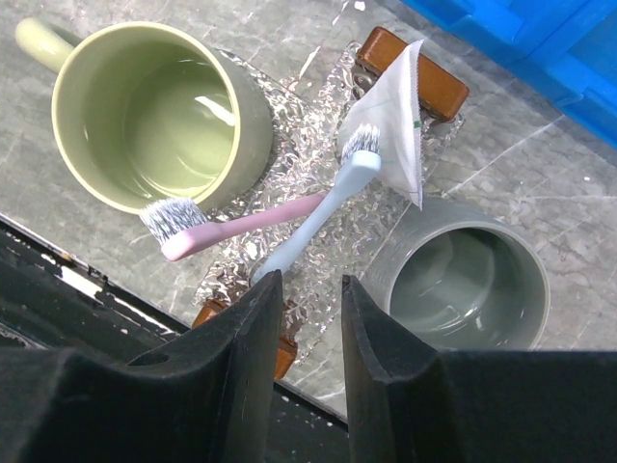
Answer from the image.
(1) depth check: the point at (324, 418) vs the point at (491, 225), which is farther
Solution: The point at (324, 418)
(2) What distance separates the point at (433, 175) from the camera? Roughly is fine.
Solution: 29 cm
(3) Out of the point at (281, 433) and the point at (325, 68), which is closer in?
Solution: The point at (325, 68)
